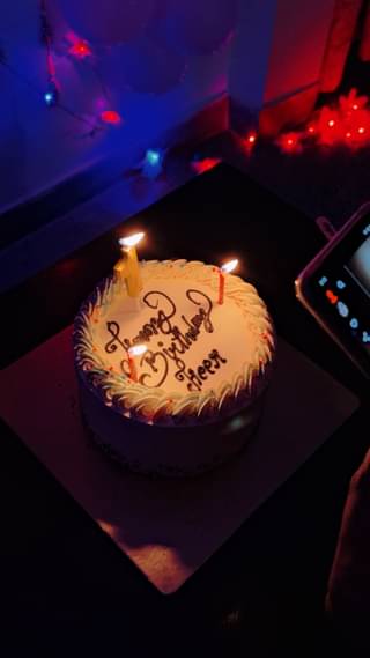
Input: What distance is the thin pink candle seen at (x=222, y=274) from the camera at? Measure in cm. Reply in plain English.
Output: Along the camera's viewing axis, the thin pink candle seen at (x=222, y=274) is 112 centimetres out.
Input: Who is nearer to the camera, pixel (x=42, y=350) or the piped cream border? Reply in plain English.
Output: The nearer to the camera, of pixel (x=42, y=350) and the piped cream border, is the piped cream border.
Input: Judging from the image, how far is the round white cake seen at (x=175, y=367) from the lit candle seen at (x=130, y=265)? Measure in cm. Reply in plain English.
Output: The actual distance between the round white cake seen at (x=175, y=367) and the lit candle seen at (x=130, y=265) is close to 11 centimetres.
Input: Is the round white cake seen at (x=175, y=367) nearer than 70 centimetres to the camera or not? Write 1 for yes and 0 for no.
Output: 0
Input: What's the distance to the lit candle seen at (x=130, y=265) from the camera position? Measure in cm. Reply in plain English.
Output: In camera coordinates, the lit candle seen at (x=130, y=265) has a depth of 107 centimetres.
